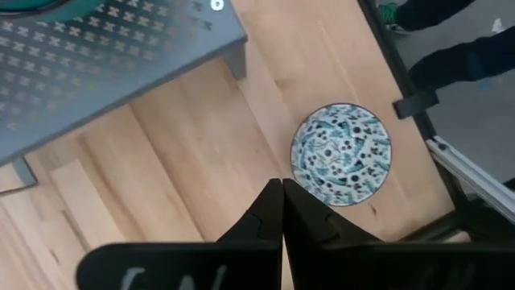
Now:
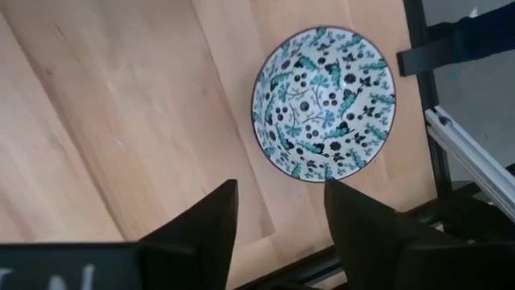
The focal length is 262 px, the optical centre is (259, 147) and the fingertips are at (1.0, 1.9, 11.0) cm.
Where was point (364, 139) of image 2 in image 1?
[374, 171]
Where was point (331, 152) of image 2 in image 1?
[352, 183]
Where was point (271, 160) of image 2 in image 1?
[310, 193]
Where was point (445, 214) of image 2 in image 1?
[461, 222]
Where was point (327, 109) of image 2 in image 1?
[344, 153]
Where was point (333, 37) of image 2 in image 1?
[338, 109]
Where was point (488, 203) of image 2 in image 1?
[493, 210]
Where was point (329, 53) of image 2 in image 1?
[338, 116]
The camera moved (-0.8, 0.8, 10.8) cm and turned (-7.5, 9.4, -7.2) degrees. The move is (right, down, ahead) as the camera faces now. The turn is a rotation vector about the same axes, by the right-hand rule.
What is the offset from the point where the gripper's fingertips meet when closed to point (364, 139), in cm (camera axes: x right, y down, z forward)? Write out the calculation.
Match in image 1: (374, 171)
Lens distortion: small
Corrected for the turn = (374, 171) rotated by (7.5, -9.4, 7.2) degrees = (324, 147)
Shift in x = 324 - 364 = -40 px
Pixels from centre = 324 - 259 = 65 px
Depth = (focal length × move right - pixels from centre × move ahead) / shift = (262 × (-0.8) - 65 × 10.8) / (-40) = (-209.6 - 702) / (-40) = -911.6 / (-40) = 22.8 cm
Right of the camera = (x - centre x) × depth / focal length = (364 - 259) × 22.8 / 262 = 9.1 cm
Down from the camera = (y - centre y) × depth / focal length = (139 - 147) × 22.8 / 262 = -0.7 cm
From the fingertips = (right, down, depth) - fingertips = (9.1, -0.7, 22.8) - (1.0, 1.9, 11.0) = (8.1, -2.6, 11.8) cm
If I closed now, would that point be between the fingertips? no
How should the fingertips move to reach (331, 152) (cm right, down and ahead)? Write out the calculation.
Match in image 1: (352, 183)
Lens distortion: small
Corrected for the turn = (352, 183) rotated by (7.5, -9.4, 7.2) degrees = (302, 156)
Shift in x = 302 - 331 = -29 px
Pixels from centre = 302 - 259 = 43 px
Depth = (focal length × move right - pixels from centre × move ahead) / shift = (262 × (-0.8) - 43 × 10.8) / (-29) = (-209.6 - 464.4) / (-29) = -674 / (-29) = 23.2 cm
Right of the camera = (x - centre x) × depth / focal length = (331 - 259) × 23.2 / 262 = 6.4 cm
Down from the camera = (y - centre y) × depth / focal length = (152 - 147) × 23.2 / 262 = 0.4 cm
From the fingertips = (right, down, depth) - fingertips = (6.4, 0.4, 23.2) - (1.0, 1.9, 11.0) = (5.4, -1.5, 12.2) cm
If I closed now, would that point be between the fingertips? no
